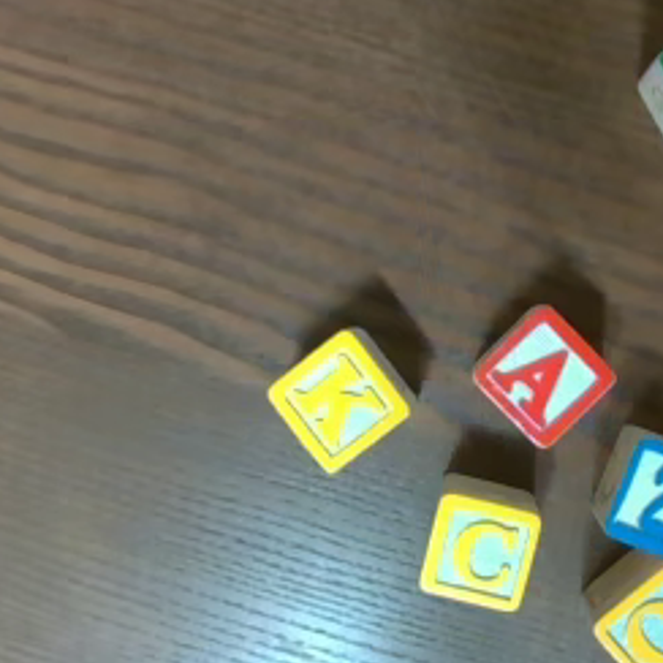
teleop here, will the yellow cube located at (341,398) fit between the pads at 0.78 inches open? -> no
